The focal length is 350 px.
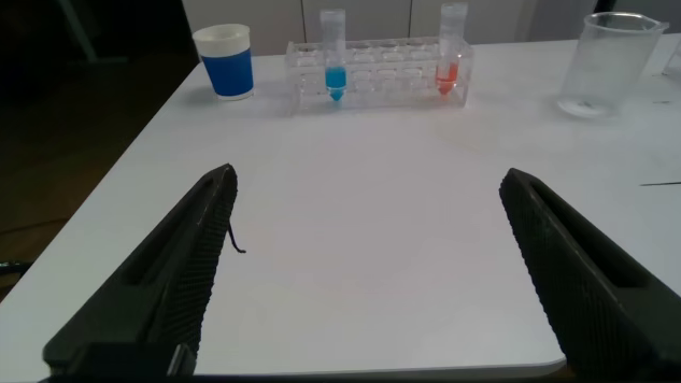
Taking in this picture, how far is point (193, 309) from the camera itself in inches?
3.25

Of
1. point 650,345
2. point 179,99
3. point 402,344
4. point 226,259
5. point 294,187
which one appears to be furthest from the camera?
point 179,99

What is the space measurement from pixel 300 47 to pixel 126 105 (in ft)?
7.301

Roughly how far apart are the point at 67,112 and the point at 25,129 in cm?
24.3

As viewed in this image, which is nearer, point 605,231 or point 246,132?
point 605,231

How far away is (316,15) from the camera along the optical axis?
126.9cm

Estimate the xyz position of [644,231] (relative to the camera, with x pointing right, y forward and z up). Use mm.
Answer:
(256, 293, -34)

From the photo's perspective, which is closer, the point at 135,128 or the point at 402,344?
the point at 402,344

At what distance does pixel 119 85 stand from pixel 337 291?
2.841 m

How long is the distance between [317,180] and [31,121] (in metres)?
2.640

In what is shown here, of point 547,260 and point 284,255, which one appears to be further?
point 284,255

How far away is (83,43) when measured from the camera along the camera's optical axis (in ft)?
9.308

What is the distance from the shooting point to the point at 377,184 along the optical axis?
355 millimetres

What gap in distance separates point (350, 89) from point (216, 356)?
357 mm

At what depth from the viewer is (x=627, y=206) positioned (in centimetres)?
31.7

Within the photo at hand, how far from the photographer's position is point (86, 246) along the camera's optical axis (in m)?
0.305

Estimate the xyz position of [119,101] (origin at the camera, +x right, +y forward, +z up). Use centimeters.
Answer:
(-146.5, 227.1, 59.7)

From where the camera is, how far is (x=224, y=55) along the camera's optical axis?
1.532 ft

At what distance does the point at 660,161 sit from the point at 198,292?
1.526 feet

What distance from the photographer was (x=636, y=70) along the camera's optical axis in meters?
0.398

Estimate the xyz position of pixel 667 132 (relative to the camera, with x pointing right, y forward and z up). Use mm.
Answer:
(379, 404, 68)

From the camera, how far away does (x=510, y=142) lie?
402mm

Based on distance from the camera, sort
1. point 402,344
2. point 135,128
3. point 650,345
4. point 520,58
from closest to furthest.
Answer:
point 650,345 < point 402,344 < point 520,58 < point 135,128
